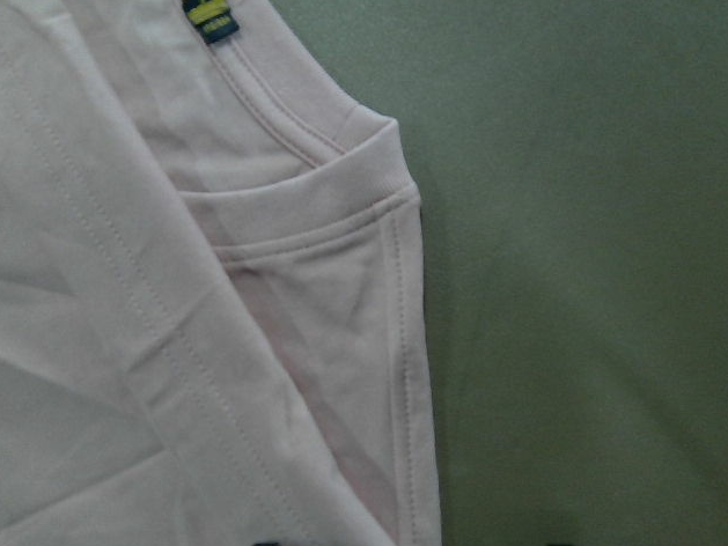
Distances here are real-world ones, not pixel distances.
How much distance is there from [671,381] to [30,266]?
18.4 cm

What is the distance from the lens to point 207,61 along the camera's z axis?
160 millimetres

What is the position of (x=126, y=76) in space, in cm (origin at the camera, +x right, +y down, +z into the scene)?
(-7.1, -5.9, 16.0)

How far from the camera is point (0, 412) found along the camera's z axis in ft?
0.498

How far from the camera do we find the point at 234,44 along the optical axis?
16.0 cm

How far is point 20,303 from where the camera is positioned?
15.4 centimetres

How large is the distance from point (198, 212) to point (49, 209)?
43 mm

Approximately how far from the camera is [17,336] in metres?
0.153

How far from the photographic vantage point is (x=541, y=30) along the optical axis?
15.7 centimetres

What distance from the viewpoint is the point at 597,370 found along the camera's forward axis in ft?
0.487

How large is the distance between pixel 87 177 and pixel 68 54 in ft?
0.124

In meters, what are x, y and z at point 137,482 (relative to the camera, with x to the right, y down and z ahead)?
(-0.063, 0.058, 0.149)

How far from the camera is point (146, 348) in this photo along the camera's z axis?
0.151 meters

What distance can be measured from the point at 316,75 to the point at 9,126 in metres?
0.091

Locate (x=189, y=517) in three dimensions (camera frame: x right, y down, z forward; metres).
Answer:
(-0.048, 0.067, 0.147)

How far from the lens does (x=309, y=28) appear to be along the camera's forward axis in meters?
0.160

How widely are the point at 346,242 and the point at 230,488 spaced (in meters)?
0.075

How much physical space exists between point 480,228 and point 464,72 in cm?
4.7
